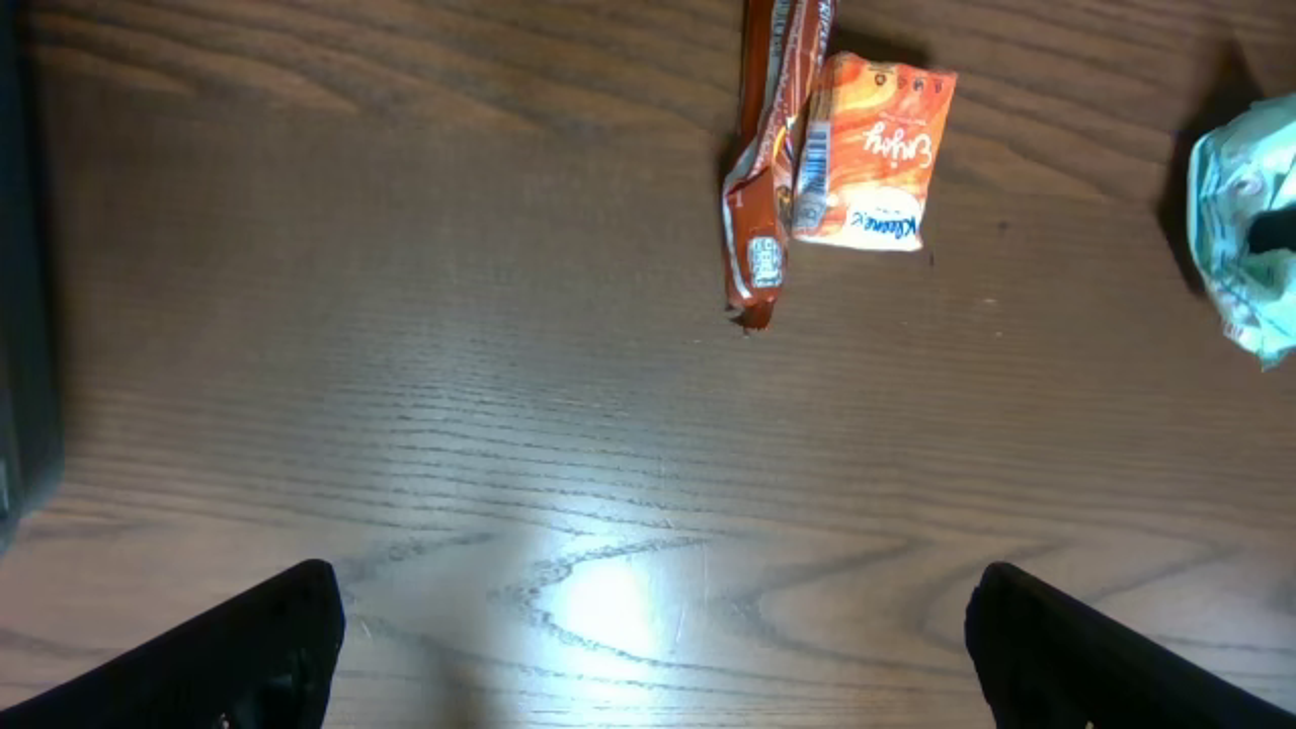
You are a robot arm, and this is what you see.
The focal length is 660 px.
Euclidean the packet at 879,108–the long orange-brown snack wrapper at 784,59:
4.3 cm
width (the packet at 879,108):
5.2 cm
